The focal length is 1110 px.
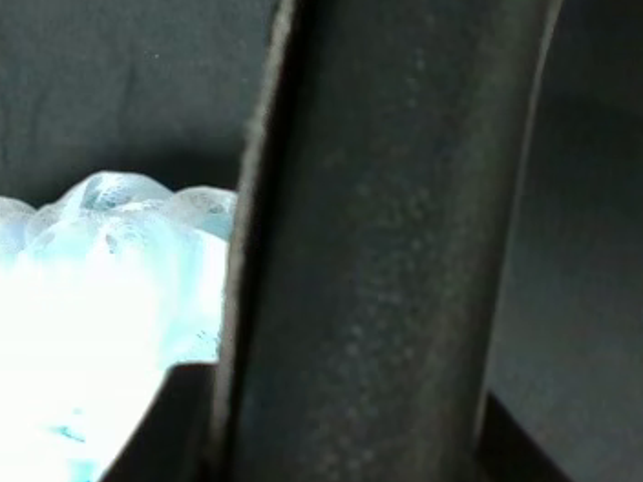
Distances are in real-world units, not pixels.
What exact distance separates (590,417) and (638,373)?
0.77 inches

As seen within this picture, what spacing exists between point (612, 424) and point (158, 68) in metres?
0.17

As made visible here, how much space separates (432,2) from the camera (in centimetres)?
8.3

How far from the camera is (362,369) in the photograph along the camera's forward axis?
3.21 inches

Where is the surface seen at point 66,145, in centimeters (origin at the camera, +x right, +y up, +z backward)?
(-7.9, 3.0, -34.0)

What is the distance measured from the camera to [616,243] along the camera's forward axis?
0.35m

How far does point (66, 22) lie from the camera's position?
1.110 feet

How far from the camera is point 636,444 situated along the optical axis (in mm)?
342

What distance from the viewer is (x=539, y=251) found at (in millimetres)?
348

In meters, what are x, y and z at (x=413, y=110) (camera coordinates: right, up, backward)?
(0.007, 0.010, -0.083)

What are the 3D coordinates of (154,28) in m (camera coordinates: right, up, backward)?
(-0.052, 0.066, -0.337)

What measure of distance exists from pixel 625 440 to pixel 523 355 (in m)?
0.04

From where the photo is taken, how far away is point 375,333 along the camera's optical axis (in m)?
0.08

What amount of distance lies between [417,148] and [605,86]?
0.28 m

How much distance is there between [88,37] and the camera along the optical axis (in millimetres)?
339

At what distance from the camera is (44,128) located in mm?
341
